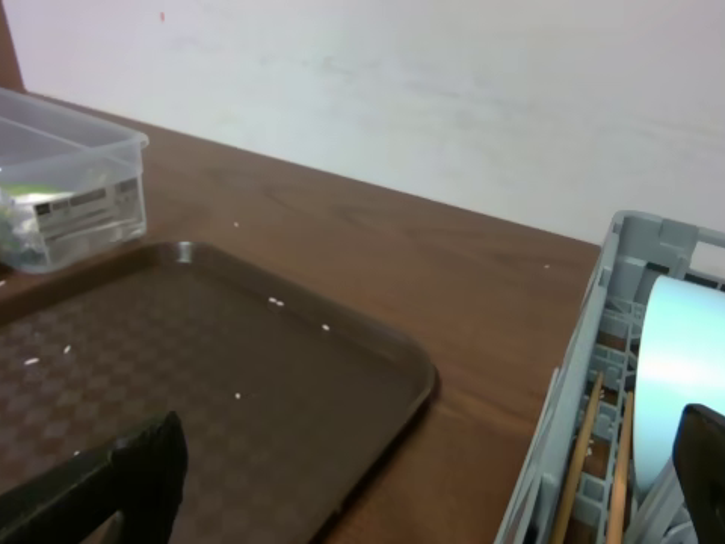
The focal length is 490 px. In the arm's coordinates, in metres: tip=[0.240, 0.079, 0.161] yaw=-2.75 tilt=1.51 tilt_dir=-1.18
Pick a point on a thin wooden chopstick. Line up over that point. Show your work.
Thin wooden chopstick: at (589, 420)
Going straight down, the gripper lands: below the image
Offset right in the image ≈ 0.120 m
Offset up in the image ≈ 0.168 m
Image right, in the arm's axes = (cos(yaw), sin(yaw)) = (cos(-2.75), sin(-2.75)) = (-0.924, -0.382)
Image up, in the arm's axes = (-sin(yaw), cos(yaw)) = (0.382, -0.924)
Move = offset right × image right + offset up × image up = 0.120 × (-0.924, -0.382) + 0.168 × (0.382, -0.924) = (-0.047, -0.201) m
Target = tip + move = (0.240, 0.079) + (-0.047, -0.201) = (0.193, -0.122) m
Distance to move = √((-0.047)² + (-0.201)²) = 0.206 m
Lined up before moving (within 0.02 m)? 0.206 ≥ 0.02, so no
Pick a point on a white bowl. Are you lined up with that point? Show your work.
White bowl: at (700, 349)
Going straight down, the gripper lands: below the image
Offset right in the image ≈ 0.131 m
Offset up in the image ≈ 0.116 m
Image right, in the arm's axes = (cos(yaw), sin(yaw)) = (cos(-2.75), sin(-2.75)) = (-0.924, -0.382)
Image up, in the arm's axes = (-sin(yaw), cos(yaw)) = (0.382, -0.924)
Move = offset right × image right + offset up × image up = 0.131 × (-0.924, -0.382) + 0.116 × (0.382, -0.924) = (-0.077, -0.157) m
Target = tip + move = (0.240, 0.079) + (-0.077, -0.157) = (0.163, -0.078) m
Distance to move = √((-0.077)² + (-0.157)²) = 0.175 m
Lined up (within 0.02 m)? 0.175 ≥ 0.02, so no
